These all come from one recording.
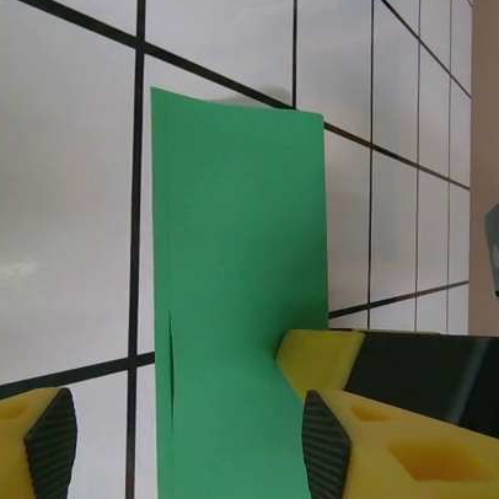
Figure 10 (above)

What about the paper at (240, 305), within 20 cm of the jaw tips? yes
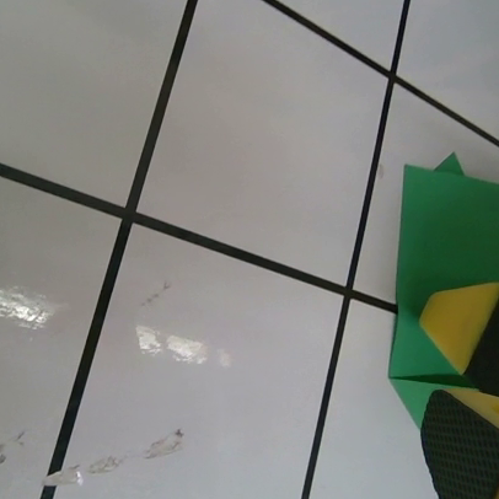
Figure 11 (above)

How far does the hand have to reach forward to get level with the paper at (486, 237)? 15 cm
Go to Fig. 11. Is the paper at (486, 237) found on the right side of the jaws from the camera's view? yes
